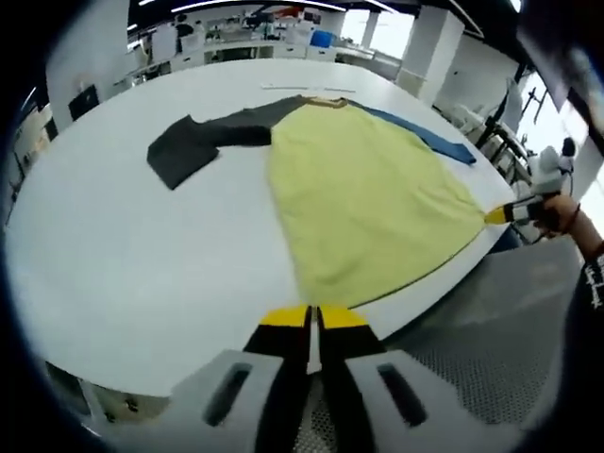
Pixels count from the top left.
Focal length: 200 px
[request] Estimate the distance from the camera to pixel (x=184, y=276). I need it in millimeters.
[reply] In this image, the depth of pixel (x=184, y=276) is roughly 150 millimeters.
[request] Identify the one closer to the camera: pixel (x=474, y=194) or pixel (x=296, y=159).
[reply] Measured from the camera, the closer of pixel (x=474, y=194) and pixel (x=296, y=159) is pixel (x=296, y=159).
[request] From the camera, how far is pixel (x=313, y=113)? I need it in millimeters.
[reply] The distance from the camera to pixel (x=313, y=113) is 357 millimeters.
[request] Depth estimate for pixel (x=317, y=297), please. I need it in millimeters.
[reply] From the look of it, pixel (x=317, y=297) is 162 millimeters from the camera.
